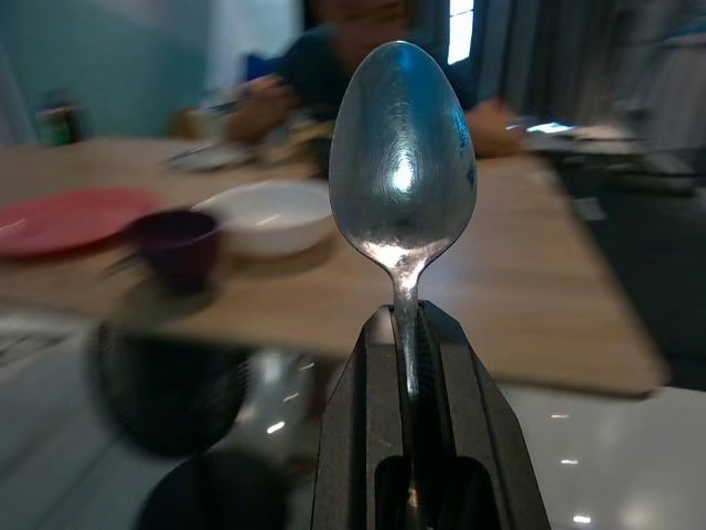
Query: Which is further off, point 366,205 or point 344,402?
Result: point 366,205
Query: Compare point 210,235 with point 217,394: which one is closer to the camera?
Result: point 210,235
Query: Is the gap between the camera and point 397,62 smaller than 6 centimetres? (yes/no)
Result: no
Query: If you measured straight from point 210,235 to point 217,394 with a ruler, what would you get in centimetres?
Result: 49.9 centimetres
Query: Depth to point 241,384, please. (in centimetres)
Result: 80.2 centimetres
